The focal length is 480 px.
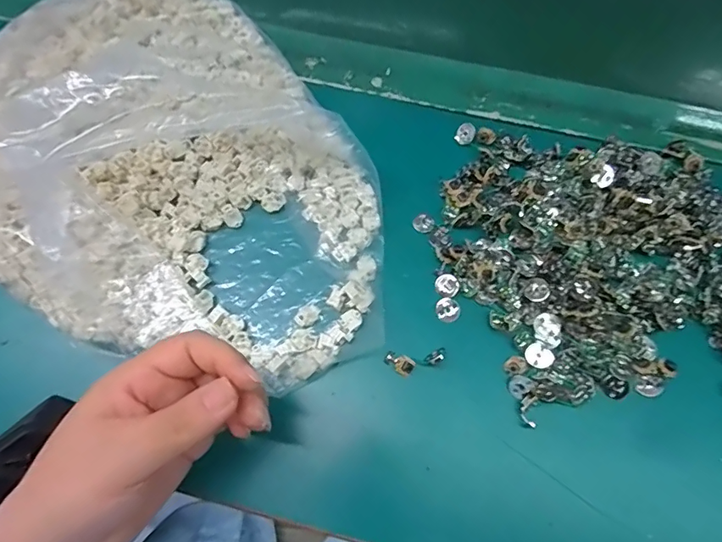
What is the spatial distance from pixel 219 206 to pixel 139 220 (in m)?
0.054

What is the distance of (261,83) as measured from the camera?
0.355 m

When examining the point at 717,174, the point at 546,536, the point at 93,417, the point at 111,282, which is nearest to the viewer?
the point at 93,417

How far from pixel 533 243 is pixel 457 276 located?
56 millimetres

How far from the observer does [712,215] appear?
321 millimetres

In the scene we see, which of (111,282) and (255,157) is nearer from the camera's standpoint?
(111,282)

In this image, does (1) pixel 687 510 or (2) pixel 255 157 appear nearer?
(1) pixel 687 510

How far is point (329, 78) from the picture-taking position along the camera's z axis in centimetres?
38.3

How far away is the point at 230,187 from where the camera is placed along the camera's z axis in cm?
34.2

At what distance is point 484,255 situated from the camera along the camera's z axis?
0.322m

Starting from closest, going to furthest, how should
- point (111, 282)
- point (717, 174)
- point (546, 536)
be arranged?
1. point (546, 536)
2. point (111, 282)
3. point (717, 174)

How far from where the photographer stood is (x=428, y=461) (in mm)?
300

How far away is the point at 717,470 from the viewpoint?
0.280 metres

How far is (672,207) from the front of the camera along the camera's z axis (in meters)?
0.319

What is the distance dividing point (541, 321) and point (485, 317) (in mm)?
34

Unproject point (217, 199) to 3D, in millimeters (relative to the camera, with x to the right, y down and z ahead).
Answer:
(-102, -51, 337)

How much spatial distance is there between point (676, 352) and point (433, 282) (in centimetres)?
15.9

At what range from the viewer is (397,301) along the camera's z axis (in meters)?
0.315

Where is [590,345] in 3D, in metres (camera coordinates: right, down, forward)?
(0.143, 0.046, 0.297)

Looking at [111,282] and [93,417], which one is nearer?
[93,417]

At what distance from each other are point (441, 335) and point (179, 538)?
21.6 centimetres

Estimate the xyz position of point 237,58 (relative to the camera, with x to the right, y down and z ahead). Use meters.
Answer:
(-0.098, -0.168, 0.377)

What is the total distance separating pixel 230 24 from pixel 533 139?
0.257 m
